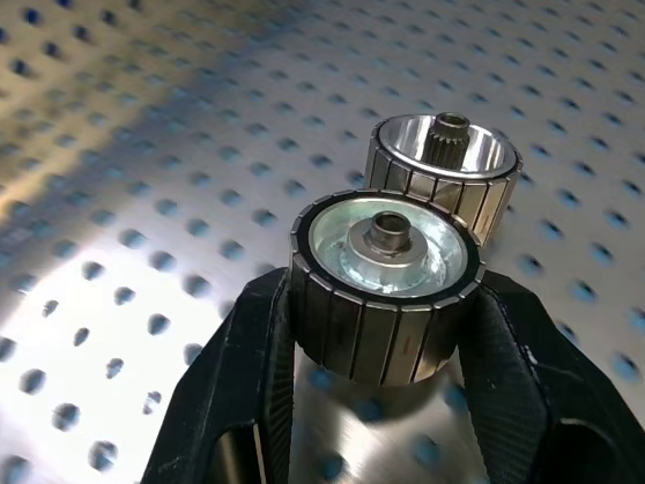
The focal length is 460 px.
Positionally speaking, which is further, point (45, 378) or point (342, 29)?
point (342, 29)

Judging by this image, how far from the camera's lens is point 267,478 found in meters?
0.063

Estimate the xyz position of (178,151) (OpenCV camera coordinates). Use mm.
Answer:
(-53, -33, 168)

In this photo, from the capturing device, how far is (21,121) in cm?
17.8

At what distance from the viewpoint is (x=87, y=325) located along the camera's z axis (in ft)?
0.419

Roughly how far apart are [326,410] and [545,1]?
0.739 feet

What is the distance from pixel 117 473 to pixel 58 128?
0.438ft

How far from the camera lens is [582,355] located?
0.068m

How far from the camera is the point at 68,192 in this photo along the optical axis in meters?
0.156

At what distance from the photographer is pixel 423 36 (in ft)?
0.683

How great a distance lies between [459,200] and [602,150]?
0.304ft

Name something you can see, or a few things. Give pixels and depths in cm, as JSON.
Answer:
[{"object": "ridged metal roller", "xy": [386, 290], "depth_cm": 8.1}]

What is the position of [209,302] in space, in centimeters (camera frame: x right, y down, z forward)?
(-3.3, 1.8, 13.2)

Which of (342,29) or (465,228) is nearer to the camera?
(465,228)

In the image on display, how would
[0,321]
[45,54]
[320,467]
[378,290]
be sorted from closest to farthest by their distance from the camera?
[378,290], [320,467], [0,321], [45,54]

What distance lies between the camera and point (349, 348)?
0.083 meters

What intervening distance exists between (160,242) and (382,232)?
3.46 inches

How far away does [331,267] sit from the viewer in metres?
0.084
